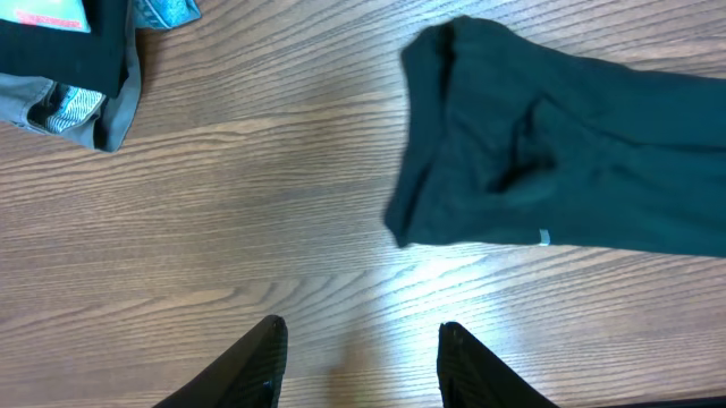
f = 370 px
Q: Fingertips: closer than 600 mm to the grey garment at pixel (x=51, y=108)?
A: yes
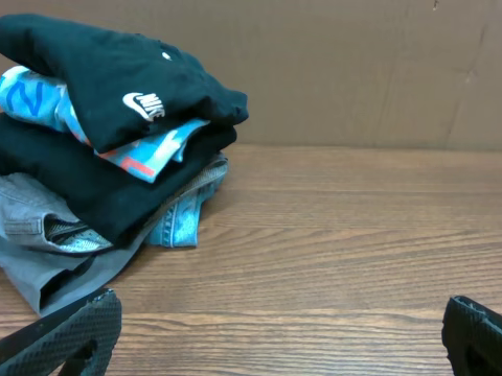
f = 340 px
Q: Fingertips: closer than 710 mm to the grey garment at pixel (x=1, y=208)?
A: yes
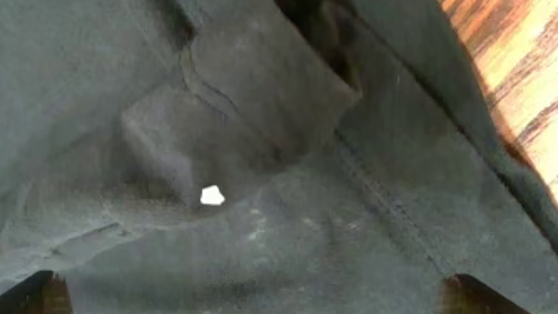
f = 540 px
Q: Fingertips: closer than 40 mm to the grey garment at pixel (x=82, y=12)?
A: no
